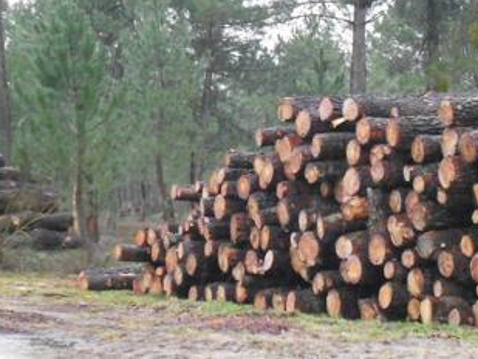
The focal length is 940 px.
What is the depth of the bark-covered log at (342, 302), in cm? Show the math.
Edges: (325, 302), (358, 302)
True size ≈ 31.0 cm
Size in the image = 358 - 325 = 33 px
Depth = focal length · true size / size in the image = 940 · 31.0 / 33 = 883.0 cm
